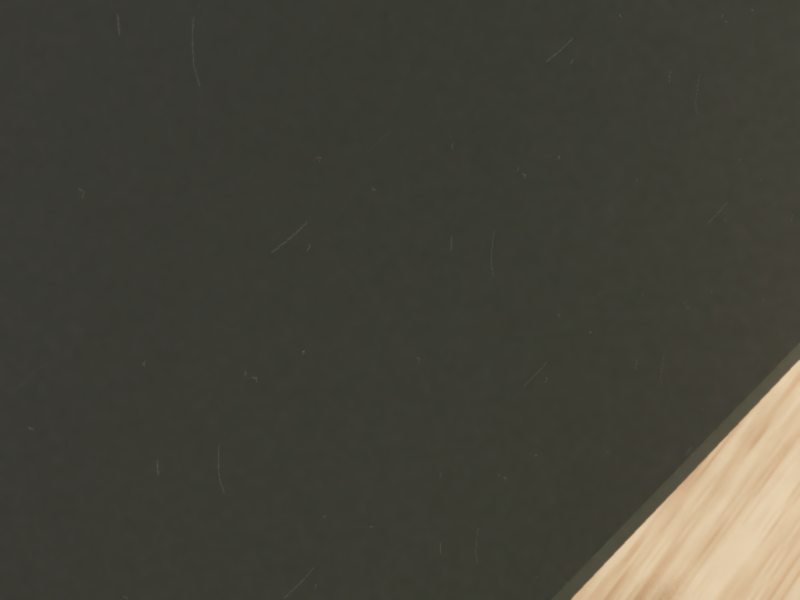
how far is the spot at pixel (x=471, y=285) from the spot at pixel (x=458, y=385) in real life about 2.9 cm
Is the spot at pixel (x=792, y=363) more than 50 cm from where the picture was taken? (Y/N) Y
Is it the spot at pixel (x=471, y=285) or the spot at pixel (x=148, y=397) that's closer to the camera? the spot at pixel (x=148, y=397)
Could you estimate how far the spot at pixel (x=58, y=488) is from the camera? about 33.4 cm
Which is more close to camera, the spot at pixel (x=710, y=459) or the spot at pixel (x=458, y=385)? the spot at pixel (x=458, y=385)
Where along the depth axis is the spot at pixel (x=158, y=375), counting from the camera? about 34.5 cm
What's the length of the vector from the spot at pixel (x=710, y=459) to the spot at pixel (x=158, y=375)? about 46.0 cm
